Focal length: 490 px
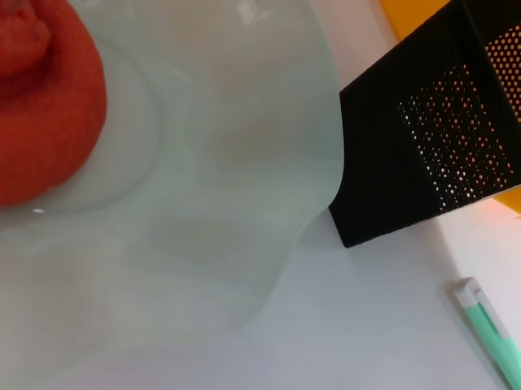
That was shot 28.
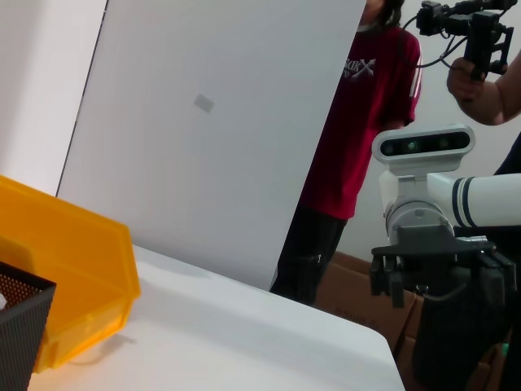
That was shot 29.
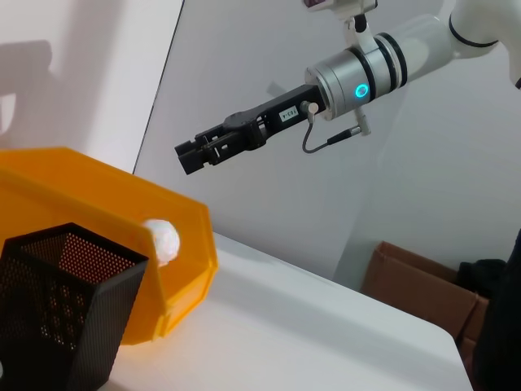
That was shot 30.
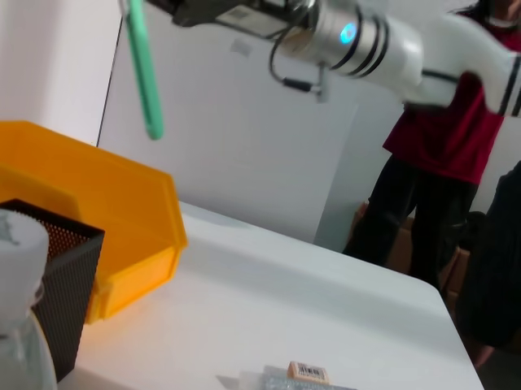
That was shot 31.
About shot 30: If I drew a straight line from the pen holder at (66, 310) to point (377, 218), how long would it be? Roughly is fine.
roughly 250 cm

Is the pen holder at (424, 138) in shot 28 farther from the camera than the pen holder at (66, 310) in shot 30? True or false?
false

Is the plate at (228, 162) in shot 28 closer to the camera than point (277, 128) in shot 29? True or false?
true

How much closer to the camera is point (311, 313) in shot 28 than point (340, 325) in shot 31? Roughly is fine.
31 cm

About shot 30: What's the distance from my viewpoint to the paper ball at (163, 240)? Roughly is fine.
roughly 48 cm

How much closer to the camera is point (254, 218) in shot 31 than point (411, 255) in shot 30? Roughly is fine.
184 cm

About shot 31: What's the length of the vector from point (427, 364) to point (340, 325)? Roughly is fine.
roughly 10 cm

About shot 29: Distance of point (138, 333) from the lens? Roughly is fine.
roughly 55 cm

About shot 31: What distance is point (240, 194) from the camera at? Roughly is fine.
roughly 83 cm

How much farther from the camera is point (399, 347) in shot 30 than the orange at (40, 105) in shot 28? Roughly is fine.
50 cm

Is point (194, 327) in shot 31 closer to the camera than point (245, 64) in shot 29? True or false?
true

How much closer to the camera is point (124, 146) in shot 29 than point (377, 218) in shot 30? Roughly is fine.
184 cm

